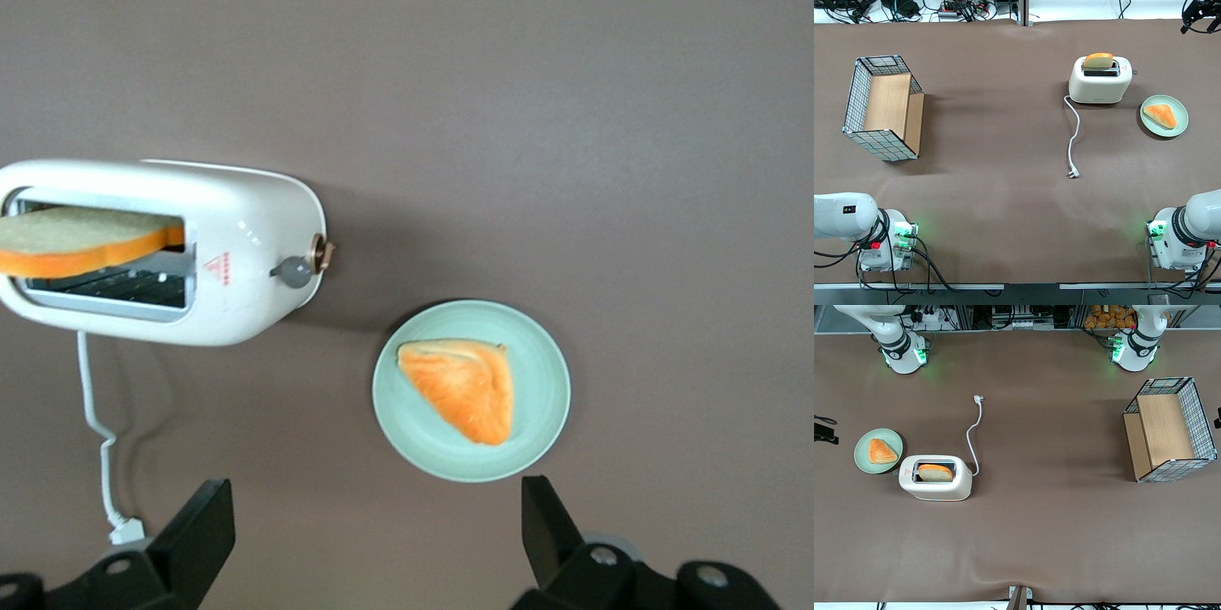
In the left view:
Query: Which way should I jog the tool to line it up with the green plate at (534, 345), left or right?
A) right B) left
Result: A)
Query: move needed by the fingertips to reach the toaster at (243, 254), gripper frame
A) 4 inches to the left, 3 inches up and 8 inches forward B) 4 inches to the left, 3 inches down and 8 inches forward C) 4 inches to the right, 3 inches up and 8 inches forward D) 4 inches to the right, 3 inches down and 8 inches forward
Result: A)
Query: Relative to the hand, does the pastry at (463, 385) fall on the left or right?
A) left B) right
Result: B)
Query: Looking down the gripper's axis, how far ahead of the tips is the green plate at (534, 345)?
A) 38 inches B) 13 inches C) 8 inches D) 22 inches
Result: B)
Query: Along the gripper's pointing direction, how far is the fingertip plane from the pastry at (463, 385)?
A) 56 inches B) 26 inches C) 120 inches D) 12 inches
Result: D)
